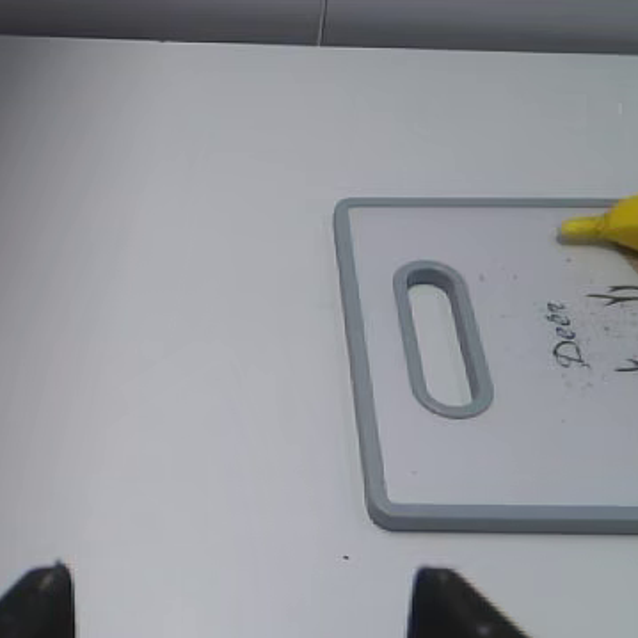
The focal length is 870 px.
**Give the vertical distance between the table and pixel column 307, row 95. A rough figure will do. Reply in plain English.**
Its height is 0 in.

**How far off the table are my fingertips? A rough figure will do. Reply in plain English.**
The drop is 9 in.

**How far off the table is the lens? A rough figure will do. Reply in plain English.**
The camera is at 13 in.

